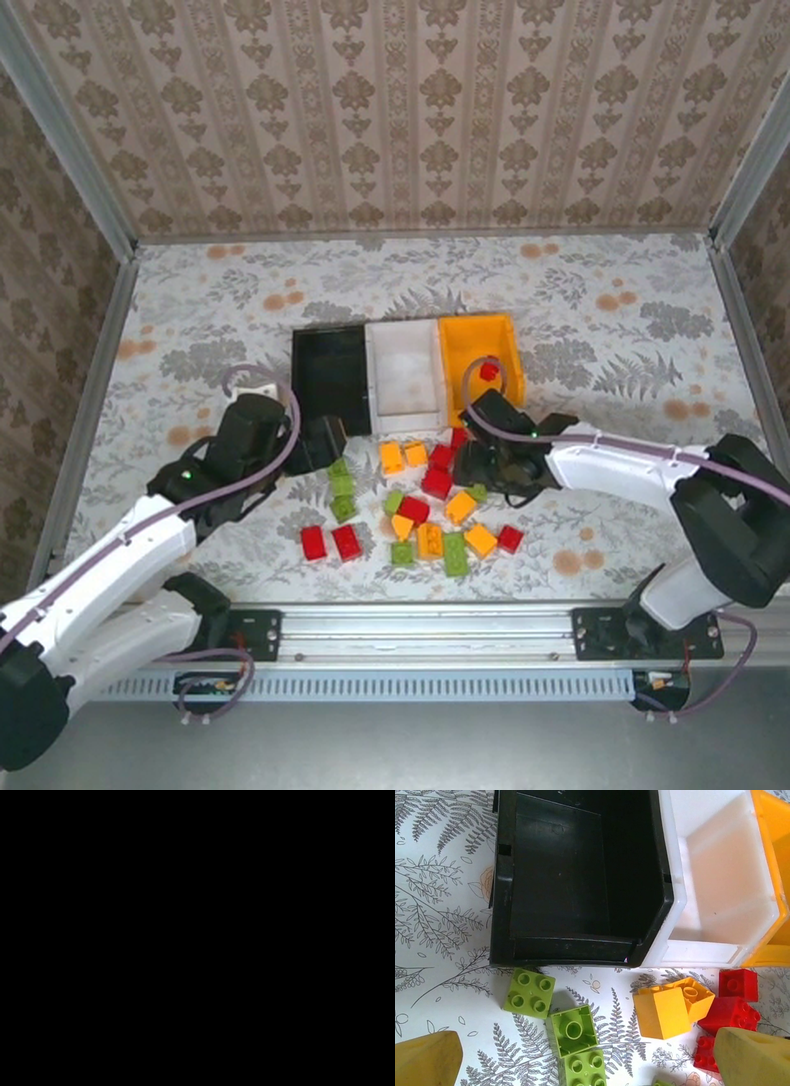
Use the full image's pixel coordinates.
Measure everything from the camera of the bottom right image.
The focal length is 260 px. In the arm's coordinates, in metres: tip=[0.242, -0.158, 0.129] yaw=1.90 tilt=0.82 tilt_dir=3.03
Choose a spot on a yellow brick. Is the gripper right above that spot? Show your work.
Yellow brick: pixel (665, 1013)
Where the gripper would land: (524, 1030)
Offset right in the image: about 0.110 m
Offset up in the image: about 0.010 m
Image right, in the arm's axes = (cos(yaw), sin(yaw)) = (cos(1.90), sin(1.90)) = (-0.323, 0.946)
Image up, in the arm's axes = (-sin(yaw), cos(yaw)) = (-0.946, -0.323)
Move = offset right * image right + offset up * image up = 0.110 * (-0.323, 0.946) + 0.010 * (-0.946, -0.323) = (-0.045, 0.101) m
New position = tip + move = (0.242, -0.158) + (-0.045, 0.101) = (0.197, -0.057) m
Distance to move = sqrt((-0.045)^2 + 0.101^2) = 0.111 m
Lined up (within 0.02 m)? 0.111 >= 0.02, so no
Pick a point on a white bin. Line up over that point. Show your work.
White bin: pixel (711, 950)
Where the gripper would land: (524, 1030)
Offset right in the image: about 0.163 m
Offset up in the image: about 0.067 m
Image right, in the arm's axes = (cos(yaw), sin(yaw)) = (cos(1.90), sin(1.90)) = (-0.323, 0.946)
Image up, in the arm's axes = (-sin(yaw), cos(yaw)) = (-0.946, -0.323)
Move = offset right * image right + offset up * image up = 0.163 * (-0.323, 0.946) + 0.067 * (-0.946, -0.323) = (-0.116, 0.133) m
New position = tip + move = (0.242, -0.158) + (-0.116, 0.133) = (0.126, -0.025) m
Distance to move = sqrt((-0.116)^2 + 0.133^2) = 0.176 m
Lined up before moving (within 0.02 m)? 0.176 >= 0.02, so no
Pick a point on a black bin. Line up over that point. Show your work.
Black bin: pixel (502, 888)
Where the gripper would land: (524, 1030)
Offset right in the image: about -0.030 m
Offset up in the image: about 0.080 m
Image right, in the arm's axes = (cos(yaw), sin(yaw)) = (cos(1.90), sin(1.90)) = (-0.323, 0.946)
Image up, in the arm's axes = (-sin(yaw), cos(yaw)) = (-0.946, -0.323)
Move = offset right * image right + offset up * image up = -0.030 * (-0.323, 0.946) + 0.080 * (-0.946, -0.323) = (-0.066, -0.054) m
New position = tip + move = (0.242, -0.158) + (-0.066, -0.054) = (0.176, -0.212) m
Distance to move = sqrt((-0.066)^2 + (-0.054)^2) = 0.085 m
Lined up before moving (within 0.02 m)? 0.085 >= 0.02, so no
